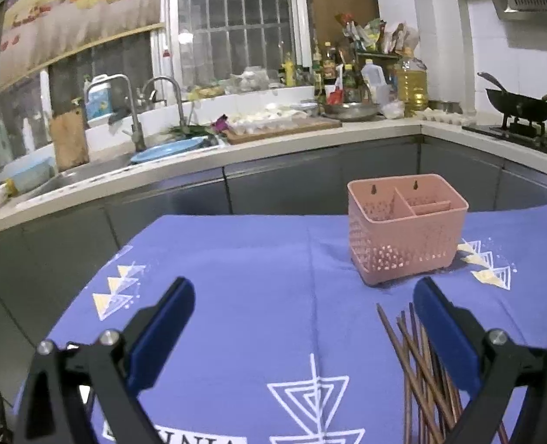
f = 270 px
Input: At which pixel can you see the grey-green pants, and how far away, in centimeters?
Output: No grey-green pants in this image
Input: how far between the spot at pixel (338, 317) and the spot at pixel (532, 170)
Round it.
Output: About 71 centimetres
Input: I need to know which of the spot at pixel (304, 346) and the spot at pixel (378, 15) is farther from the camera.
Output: The spot at pixel (378, 15)
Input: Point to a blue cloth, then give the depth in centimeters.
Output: (234, 282), 39 centimetres
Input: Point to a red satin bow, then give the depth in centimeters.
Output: Not in the image
